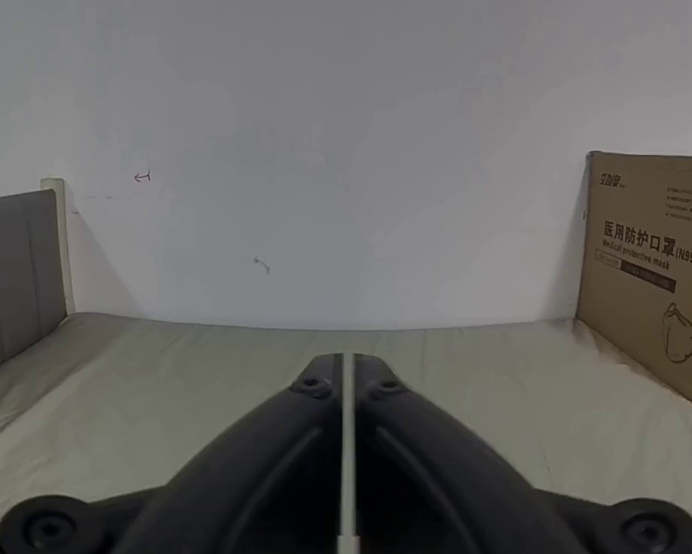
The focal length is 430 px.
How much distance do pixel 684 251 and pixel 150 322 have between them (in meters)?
1.312

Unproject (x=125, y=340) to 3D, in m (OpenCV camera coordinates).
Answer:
(-0.544, 0.180, 0.992)

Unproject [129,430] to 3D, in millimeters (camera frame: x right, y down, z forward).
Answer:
(-361, 279, 659)

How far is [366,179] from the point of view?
42.09 inches

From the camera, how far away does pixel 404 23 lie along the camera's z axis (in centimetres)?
95.0

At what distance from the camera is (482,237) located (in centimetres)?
112.8

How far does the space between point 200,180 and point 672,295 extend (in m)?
1.171

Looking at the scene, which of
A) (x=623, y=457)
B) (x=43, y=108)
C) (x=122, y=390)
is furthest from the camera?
(x=43, y=108)

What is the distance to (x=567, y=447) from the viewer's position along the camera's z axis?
2.087ft

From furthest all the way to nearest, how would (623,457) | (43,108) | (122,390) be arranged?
(43,108) → (122,390) → (623,457)

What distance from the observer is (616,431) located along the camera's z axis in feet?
2.136

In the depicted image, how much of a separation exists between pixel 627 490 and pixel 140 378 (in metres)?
0.887

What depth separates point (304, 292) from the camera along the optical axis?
1148 mm

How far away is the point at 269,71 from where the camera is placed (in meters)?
0.978

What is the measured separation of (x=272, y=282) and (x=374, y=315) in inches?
11.39

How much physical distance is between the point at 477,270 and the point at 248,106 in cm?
75.4

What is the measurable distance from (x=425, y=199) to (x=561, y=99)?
1.599 ft

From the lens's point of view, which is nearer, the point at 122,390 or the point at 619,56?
the point at 122,390

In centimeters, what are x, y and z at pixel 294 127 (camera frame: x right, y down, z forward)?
(-13.1, -37.1, 102.4)

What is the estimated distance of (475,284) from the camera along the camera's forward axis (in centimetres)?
116.5

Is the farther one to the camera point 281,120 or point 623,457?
point 281,120

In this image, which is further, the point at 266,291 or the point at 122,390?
the point at 266,291

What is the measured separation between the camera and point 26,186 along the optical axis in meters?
1.034
